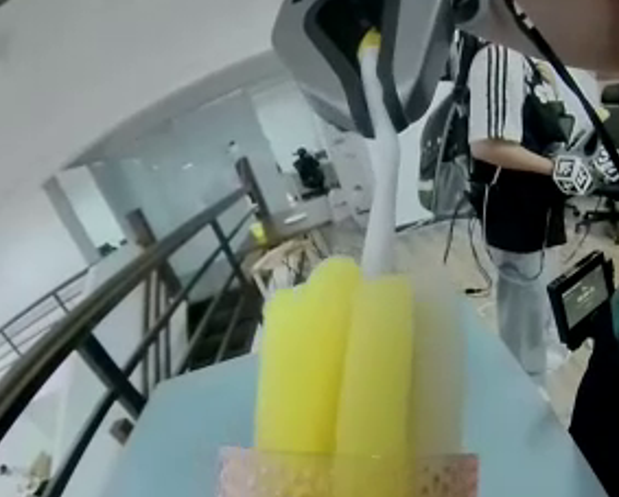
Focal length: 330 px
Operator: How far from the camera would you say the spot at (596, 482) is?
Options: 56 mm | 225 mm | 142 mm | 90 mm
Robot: 225 mm
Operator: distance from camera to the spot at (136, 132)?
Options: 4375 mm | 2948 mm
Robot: 4375 mm
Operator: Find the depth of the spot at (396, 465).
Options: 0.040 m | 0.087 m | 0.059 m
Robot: 0.059 m
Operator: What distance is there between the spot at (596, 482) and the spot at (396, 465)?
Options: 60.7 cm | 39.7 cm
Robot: 39.7 cm
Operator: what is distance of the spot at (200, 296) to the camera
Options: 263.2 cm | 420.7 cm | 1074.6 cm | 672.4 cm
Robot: 420.7 cm
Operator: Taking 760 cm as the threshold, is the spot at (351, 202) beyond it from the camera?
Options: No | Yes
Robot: No
